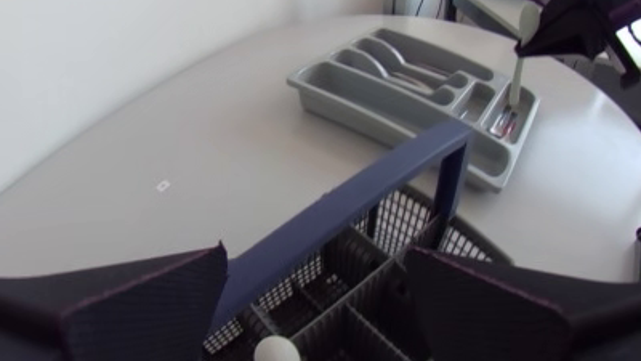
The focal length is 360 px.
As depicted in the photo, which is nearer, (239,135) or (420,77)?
(239,135)

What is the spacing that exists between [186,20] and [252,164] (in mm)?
411

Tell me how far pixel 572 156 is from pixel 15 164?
3.179 feet

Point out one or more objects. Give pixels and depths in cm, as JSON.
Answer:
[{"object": "blue handle", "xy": [346, 212], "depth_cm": 15.6}]

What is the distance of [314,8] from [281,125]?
1.979 ft

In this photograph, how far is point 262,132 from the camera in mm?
554

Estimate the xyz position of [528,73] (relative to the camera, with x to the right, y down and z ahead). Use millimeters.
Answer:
(454, -228, 676)

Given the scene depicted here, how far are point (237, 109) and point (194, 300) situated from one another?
1.805ft

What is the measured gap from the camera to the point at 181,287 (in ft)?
0.251

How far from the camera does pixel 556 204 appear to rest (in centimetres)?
42.5

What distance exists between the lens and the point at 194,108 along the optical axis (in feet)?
2.011

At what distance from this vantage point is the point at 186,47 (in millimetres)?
717

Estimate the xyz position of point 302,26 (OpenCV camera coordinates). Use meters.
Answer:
(-0.046, -0.386, 0.857)

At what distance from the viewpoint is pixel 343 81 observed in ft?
1.922

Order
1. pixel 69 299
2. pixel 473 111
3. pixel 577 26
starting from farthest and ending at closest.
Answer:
1. pixel 473 111
2. pixel 577 26
3. pixel 69 299

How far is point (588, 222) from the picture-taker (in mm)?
399

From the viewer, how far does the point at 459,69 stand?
62.6 cm
